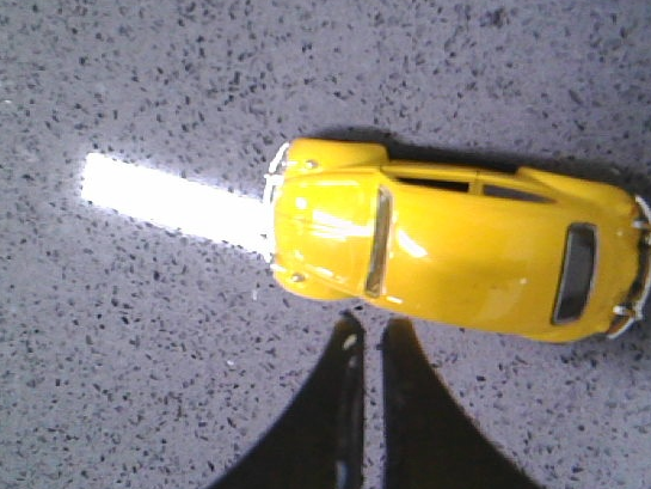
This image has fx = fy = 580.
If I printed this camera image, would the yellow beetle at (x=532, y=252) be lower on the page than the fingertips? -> No.
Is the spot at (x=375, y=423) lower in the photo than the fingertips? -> Yes.
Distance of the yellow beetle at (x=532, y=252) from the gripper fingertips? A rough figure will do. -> The yellow beetle is 2 inches away.
